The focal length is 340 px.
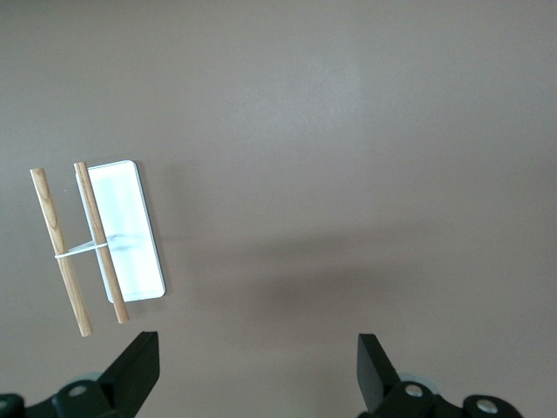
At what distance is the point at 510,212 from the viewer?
524 millimetres

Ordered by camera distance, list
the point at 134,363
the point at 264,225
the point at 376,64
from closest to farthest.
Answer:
the point at 134,363
the point at 376,64
the point at 264,225

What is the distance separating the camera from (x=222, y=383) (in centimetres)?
62.6

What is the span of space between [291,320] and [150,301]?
256mm

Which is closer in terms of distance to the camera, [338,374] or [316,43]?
[316,43]

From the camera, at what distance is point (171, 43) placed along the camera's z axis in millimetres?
514

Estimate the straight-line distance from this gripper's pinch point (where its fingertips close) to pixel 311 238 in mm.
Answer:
398

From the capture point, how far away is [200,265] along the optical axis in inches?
22.97

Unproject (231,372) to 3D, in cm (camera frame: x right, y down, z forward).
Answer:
(-9.3, 29.4, 62.0)

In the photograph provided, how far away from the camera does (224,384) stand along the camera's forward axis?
626 millimetres

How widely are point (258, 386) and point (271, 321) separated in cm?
13.4

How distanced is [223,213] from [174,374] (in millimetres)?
327

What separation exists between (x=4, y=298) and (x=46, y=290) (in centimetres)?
8.9

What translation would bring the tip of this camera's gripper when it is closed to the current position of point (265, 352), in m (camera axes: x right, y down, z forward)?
(-0.017, 0.189, 0.442)

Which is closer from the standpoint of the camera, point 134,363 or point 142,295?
point 134,363

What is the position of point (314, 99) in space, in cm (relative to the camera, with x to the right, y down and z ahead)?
(5.1, -17.2, 51.3)

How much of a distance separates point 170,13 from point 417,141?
0.422 meters

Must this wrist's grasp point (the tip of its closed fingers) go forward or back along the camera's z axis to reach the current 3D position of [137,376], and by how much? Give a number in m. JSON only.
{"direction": "back", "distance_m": 0.036}

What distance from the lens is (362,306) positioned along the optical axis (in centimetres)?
57.5

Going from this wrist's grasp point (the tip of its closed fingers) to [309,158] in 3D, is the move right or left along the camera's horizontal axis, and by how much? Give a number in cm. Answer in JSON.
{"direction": "right", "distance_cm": 5.5}

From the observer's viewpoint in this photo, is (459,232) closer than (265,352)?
Yes

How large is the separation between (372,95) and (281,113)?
0.455ft

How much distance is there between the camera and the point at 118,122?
0.546 metres

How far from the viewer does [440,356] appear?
0.581 meters

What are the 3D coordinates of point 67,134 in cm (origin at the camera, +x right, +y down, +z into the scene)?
(-35.6, -13.0, 55.7)

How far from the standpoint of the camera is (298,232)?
55.7 centimetres

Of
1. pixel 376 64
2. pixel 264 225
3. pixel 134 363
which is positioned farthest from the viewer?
pixel 264 225
